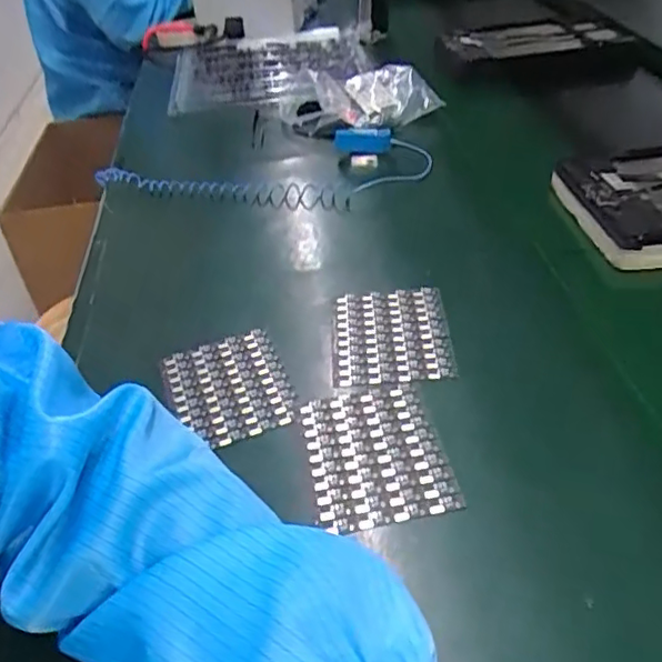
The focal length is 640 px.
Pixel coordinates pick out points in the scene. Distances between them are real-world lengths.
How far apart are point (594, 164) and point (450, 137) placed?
0.929 feet

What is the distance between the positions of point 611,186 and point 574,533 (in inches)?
12.50

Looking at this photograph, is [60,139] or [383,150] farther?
[60,139]

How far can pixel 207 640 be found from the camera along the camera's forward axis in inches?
9.20

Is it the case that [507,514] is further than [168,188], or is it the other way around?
[168,188]

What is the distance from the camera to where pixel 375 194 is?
64.1 cm

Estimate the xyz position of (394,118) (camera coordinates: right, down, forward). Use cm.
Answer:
(7.4, -24.5, 73.2)

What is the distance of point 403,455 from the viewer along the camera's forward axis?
375 millimetres

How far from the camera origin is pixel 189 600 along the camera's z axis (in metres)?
0.246

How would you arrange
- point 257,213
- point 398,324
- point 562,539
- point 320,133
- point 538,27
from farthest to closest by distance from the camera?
point 538,27 → point 320,133 → point 257,213 → point 398,324 → point 562,539

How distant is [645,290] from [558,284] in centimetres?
6.7

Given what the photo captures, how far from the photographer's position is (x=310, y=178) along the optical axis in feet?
2.186

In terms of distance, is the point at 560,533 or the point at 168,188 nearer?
the point at 560,533

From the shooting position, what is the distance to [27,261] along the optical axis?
1.033 m

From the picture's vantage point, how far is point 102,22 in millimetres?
1153

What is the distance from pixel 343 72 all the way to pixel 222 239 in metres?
0.367

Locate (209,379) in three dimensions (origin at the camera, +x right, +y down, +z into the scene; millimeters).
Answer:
(-85, 34, 443)

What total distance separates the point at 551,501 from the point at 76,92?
4.069ft

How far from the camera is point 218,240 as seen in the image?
0.641 meters

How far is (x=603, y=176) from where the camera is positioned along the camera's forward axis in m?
0.558

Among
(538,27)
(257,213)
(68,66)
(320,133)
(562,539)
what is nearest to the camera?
(562,539)

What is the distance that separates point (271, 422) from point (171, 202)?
0.350m

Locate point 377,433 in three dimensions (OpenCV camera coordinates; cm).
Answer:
(2.8, 6.3, 39.0)
